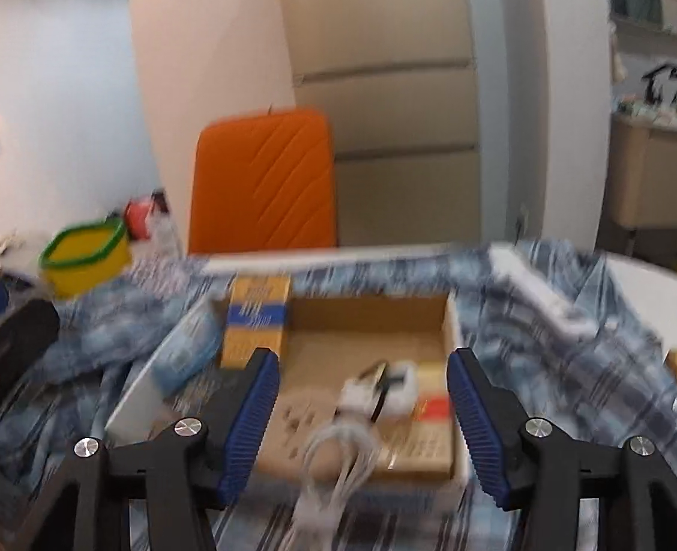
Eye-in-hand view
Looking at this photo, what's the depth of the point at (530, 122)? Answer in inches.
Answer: It's about 43.6 inches away.
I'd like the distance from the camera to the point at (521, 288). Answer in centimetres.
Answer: 32.7 centimetres, roughly.
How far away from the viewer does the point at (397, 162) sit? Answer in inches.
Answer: Roughly 40.0 inches from the viewpoint.
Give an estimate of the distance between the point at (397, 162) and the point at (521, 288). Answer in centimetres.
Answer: It comes to 76.8 centimetres.
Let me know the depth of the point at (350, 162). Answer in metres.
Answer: The point at (350, 162) sits about 1.040 metres away.
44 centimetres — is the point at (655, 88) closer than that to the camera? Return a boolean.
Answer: False
